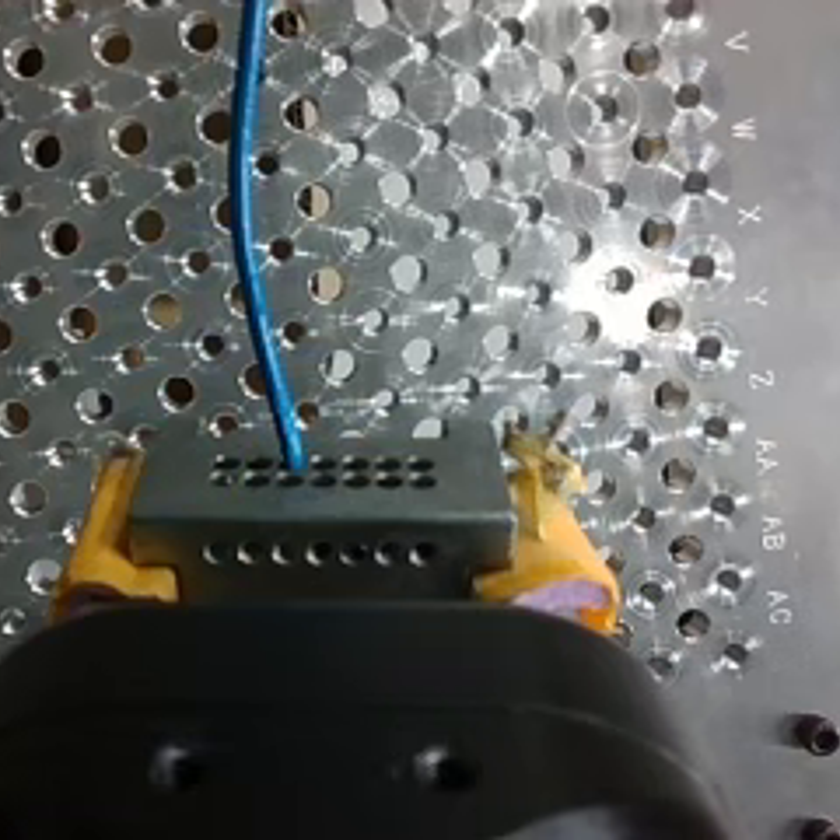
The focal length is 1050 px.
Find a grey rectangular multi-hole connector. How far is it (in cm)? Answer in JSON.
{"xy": [376, 526], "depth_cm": 11.9}
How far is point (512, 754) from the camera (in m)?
0.076
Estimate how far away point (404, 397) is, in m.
0.271
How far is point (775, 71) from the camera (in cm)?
26.0
